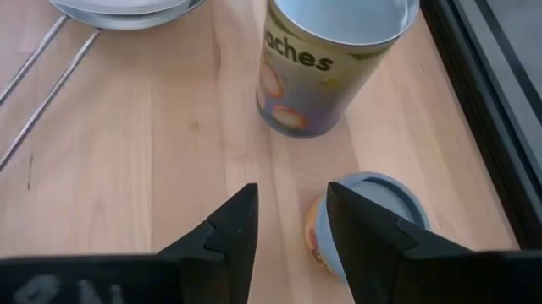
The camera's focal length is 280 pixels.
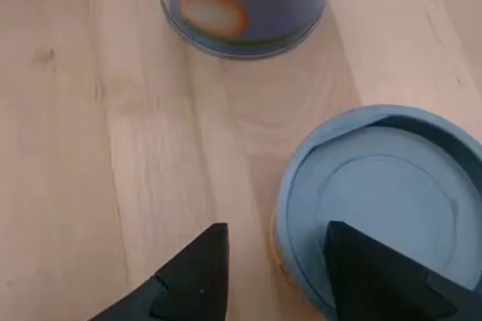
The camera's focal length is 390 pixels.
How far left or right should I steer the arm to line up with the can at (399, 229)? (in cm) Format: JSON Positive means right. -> {"right_cm": 3.3}
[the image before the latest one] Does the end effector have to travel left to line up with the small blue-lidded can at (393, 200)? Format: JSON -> {"answer": false}
